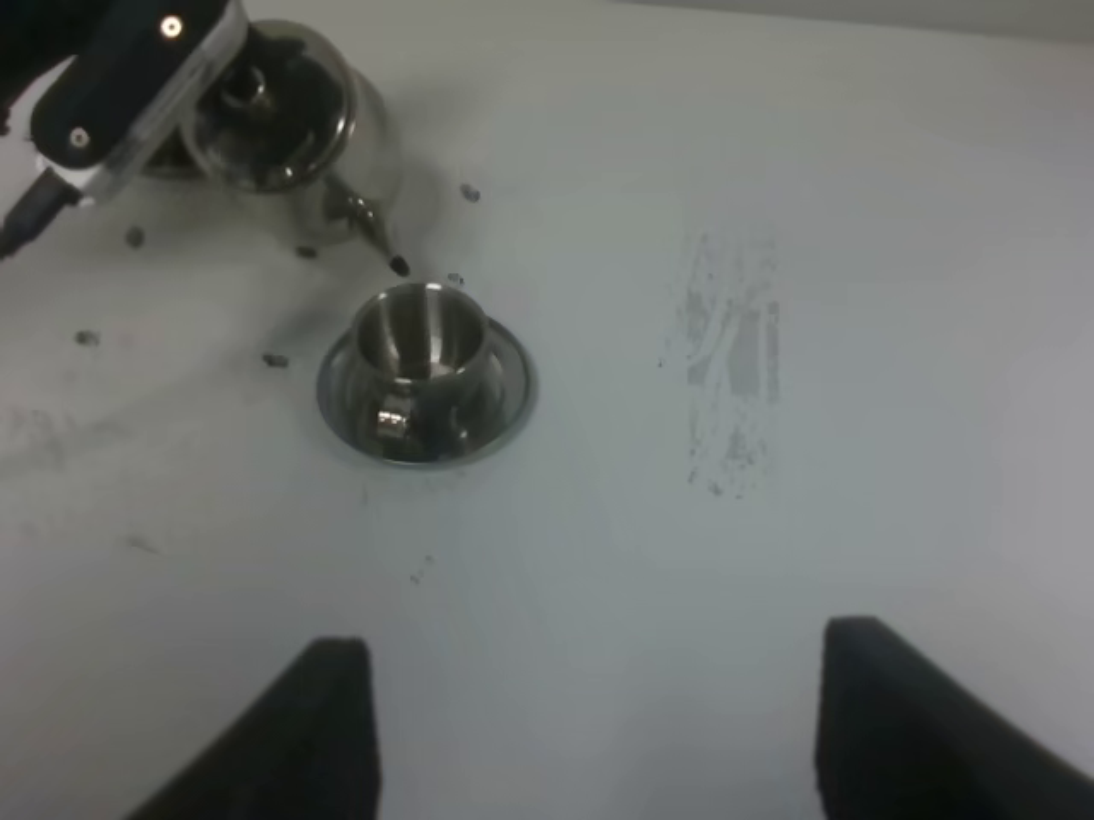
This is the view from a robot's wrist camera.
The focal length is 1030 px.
Q1. Would the cup at (421,333) go between two walls 70 mm apart?
A1. yes

Q2. Order the cup at (421,333) and the teapot at (288,134) by distance to the camera: which is closest? Tell me briefly.
A2. Going with the teapot.

Q3. Find the distance between the round saucer at (498,405) and the camera. Tell me briefly.
A3. Estimated at 452 mm.

